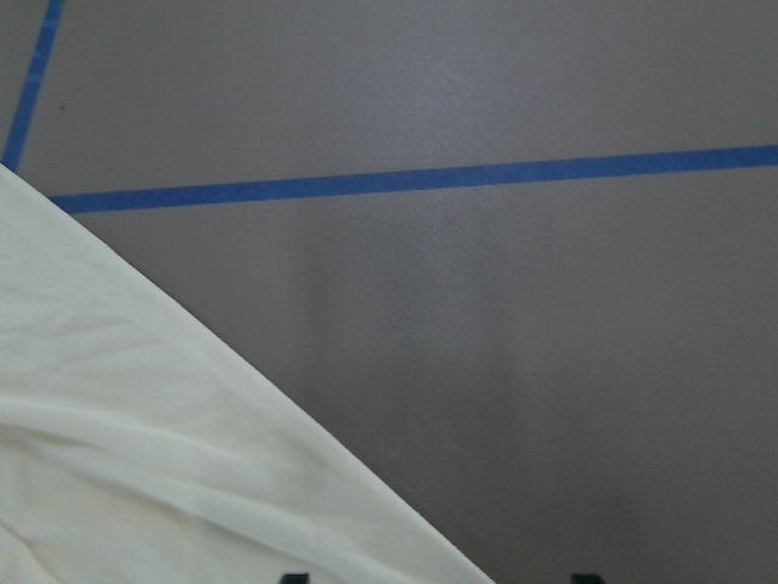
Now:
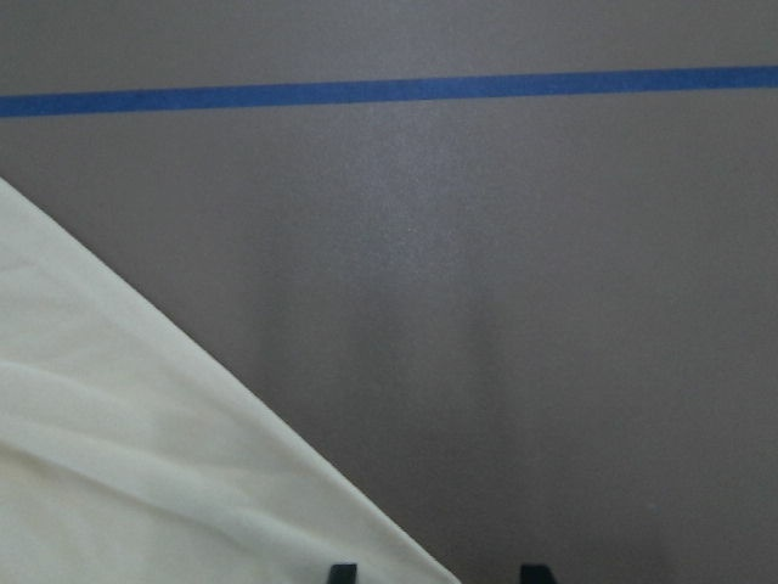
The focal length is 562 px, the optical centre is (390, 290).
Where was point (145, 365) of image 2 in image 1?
[260, 429]
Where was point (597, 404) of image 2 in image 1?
[646, 462]
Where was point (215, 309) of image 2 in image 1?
[315, 379]
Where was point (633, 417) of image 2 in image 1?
[678, 474]
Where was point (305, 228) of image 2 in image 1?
[387, 306]
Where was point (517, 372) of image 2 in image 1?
[575, 434]
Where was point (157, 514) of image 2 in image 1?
[278, 555]
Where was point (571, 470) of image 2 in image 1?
[625, 520]
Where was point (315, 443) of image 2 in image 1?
[405, 496]
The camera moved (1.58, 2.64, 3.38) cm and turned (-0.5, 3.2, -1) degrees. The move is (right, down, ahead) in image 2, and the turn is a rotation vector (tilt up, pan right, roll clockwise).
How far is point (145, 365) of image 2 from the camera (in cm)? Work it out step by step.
Same point in image 1: (260, 429)
Lens distortion: small
Corrected for the turn = (260, 429) rotated by (0.5, -3.2, 1) degrees = (224, 423)
Disparity in x = 224 - 145 = 79 px
Pixels from centre = 224 - 390 = -166 px
Depth = (focal length * move right - pixels from centre * move ahead) / disparity = (562 * 1.58 - (-166) * 3.38) / 79 = (887.96 - (-561.08)) / 79 = 1449.04 / 79 = 18.3 cm
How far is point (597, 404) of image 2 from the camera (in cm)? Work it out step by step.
Same point in image 1: (646, 462)
Lens distortion: small
Corrected for the turn = (646, 462) rotated by (0.5, -3.2, 1) degrees = (606, 457)
Disparity in y = 457 - 404 = 53 px
Pixels from centre = 457 - 290 = 167 px
Depth = (focal length * move down - pixels from centre * move ahead) / disparity = (562 * 2.64 - 167 * 3.38) / 53 = (1483.68 - 564.46) / 53 = 919.22 / 53 = 17.3 cm
